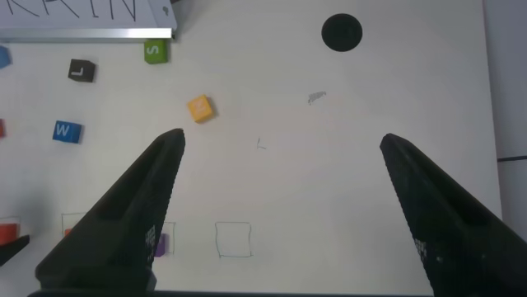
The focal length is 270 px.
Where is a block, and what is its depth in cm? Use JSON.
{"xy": [81, 73], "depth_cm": 39.5}
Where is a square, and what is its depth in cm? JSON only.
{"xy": [233, 231], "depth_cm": 37.5}
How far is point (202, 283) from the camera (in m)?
0.371
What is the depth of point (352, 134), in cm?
37.7
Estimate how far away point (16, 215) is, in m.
0.399
